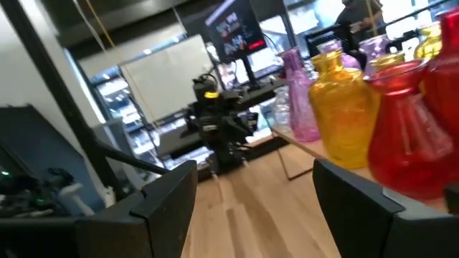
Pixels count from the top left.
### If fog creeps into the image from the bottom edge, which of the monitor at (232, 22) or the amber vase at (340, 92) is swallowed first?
the amber vase

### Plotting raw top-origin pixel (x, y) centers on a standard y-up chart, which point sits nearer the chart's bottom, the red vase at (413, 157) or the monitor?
the monitor

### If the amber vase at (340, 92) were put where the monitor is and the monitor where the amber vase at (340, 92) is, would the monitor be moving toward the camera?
yes

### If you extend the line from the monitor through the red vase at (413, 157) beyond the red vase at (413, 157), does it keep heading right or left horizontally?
right

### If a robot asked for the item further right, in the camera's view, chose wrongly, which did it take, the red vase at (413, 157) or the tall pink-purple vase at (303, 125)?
the tall pink-purple vase

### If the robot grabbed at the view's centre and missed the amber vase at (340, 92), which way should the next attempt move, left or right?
right

